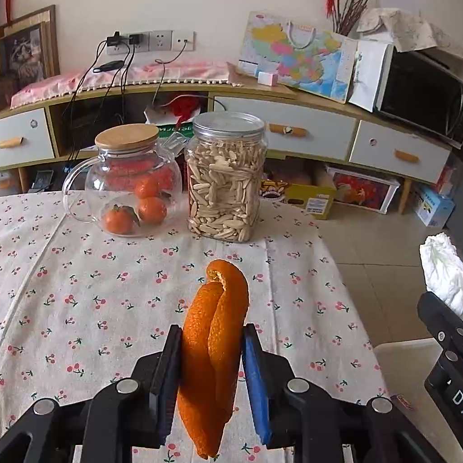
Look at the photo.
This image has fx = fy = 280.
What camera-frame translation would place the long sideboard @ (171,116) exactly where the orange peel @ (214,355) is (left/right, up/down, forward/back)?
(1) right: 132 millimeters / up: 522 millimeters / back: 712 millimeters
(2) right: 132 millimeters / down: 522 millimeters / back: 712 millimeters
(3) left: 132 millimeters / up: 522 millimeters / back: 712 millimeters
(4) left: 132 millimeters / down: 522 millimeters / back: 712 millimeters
2
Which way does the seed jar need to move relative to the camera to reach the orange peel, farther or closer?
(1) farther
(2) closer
2
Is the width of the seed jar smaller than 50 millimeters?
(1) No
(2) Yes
1
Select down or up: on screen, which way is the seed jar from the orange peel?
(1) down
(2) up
2
